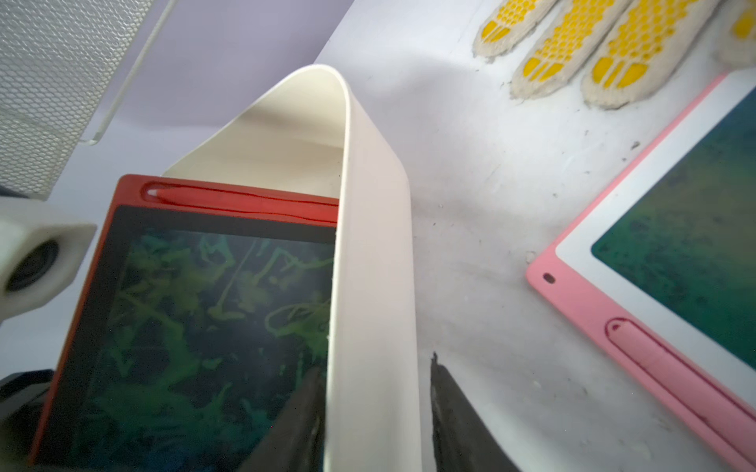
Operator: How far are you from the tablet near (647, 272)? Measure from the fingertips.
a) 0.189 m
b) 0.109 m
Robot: b) 0.109 m
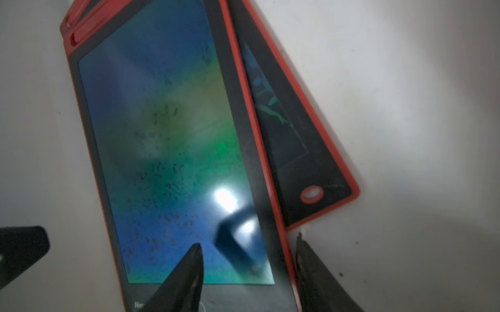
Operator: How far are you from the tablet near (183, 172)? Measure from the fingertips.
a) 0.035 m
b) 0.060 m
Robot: b) 0.060 m
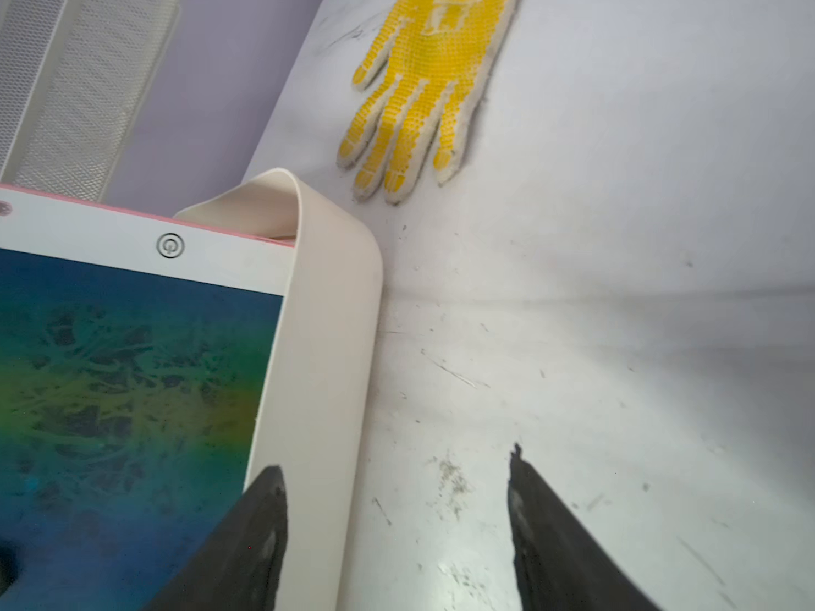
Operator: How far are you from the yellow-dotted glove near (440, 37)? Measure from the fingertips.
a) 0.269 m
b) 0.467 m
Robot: a) 0.269 m
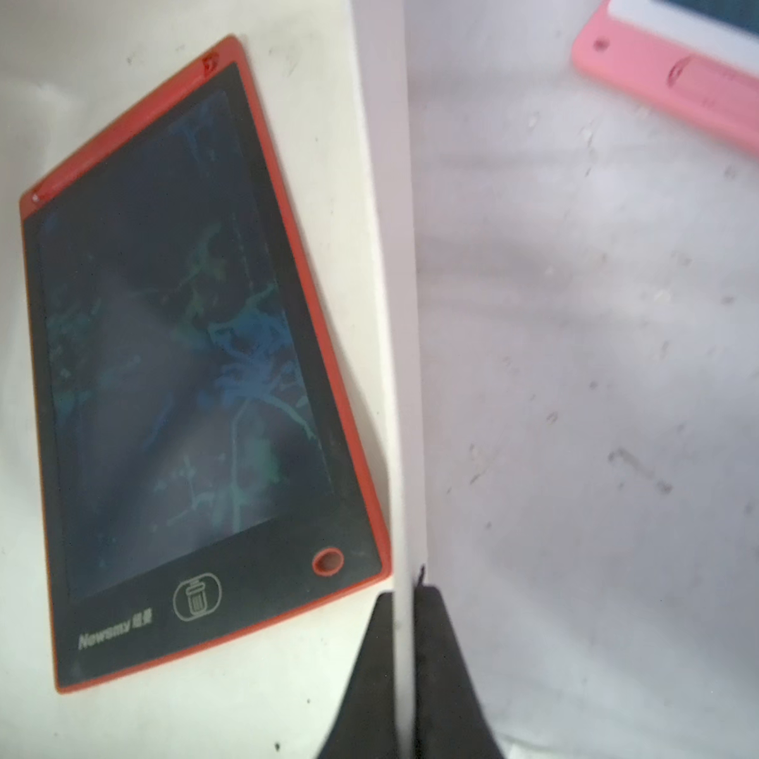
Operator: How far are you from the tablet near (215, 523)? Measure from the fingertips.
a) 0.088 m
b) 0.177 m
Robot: a) 0.088 m
